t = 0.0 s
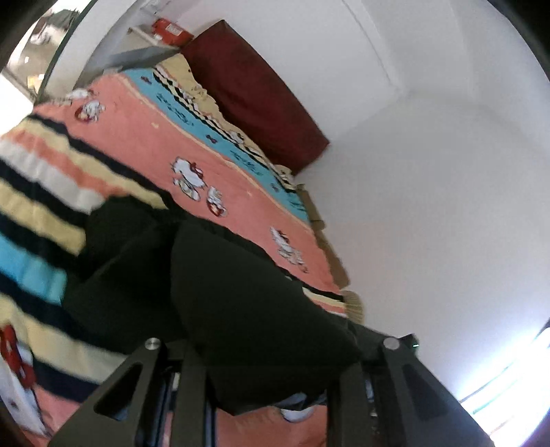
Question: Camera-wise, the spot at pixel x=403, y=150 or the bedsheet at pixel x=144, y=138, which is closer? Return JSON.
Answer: {"estimate": "bedsheet at pixel x=144, y=138"}

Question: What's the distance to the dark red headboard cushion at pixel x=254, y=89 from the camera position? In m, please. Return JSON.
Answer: {"estimate_m": 1.290}

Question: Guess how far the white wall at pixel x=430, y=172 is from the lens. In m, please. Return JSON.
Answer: {"estimate_m": 1.092}

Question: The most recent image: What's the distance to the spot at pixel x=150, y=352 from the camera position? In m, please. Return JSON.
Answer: {"estimate_m": 0.060}

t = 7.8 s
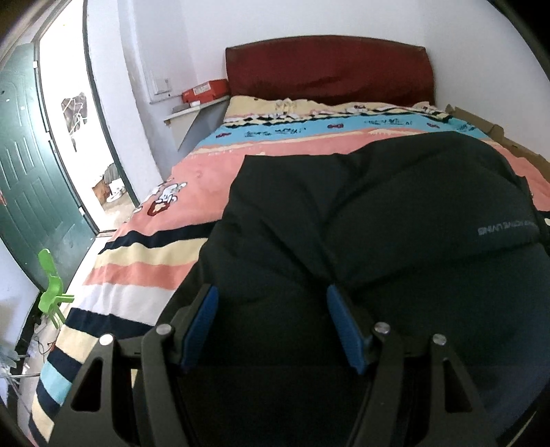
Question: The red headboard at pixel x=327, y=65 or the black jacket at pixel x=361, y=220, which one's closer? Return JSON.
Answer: {"estimate": "black jacket"}

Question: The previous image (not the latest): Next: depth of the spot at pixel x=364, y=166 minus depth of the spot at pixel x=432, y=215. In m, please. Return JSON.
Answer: {"estimate_m": 0.497}

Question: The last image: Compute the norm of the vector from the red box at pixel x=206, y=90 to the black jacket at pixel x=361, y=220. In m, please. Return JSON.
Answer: {"estimate_m": 1.286}

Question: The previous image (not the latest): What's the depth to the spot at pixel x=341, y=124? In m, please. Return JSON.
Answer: {"estimate_m": 1.742}

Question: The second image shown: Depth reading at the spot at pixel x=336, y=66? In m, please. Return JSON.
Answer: {"estimate_m": 0.962}

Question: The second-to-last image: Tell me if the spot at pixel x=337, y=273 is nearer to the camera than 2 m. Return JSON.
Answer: {"estimate": true}

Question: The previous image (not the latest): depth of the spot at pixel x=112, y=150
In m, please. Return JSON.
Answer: {"estimate_m": 0.373}

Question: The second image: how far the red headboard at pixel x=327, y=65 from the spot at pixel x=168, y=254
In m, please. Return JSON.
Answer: {"estimate_m": 1.352}

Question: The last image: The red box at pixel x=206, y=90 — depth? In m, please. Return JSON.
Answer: {"estimate_m": 1.005}

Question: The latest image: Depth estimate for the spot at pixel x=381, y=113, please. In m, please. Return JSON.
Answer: {"estimate_m": 0.844}

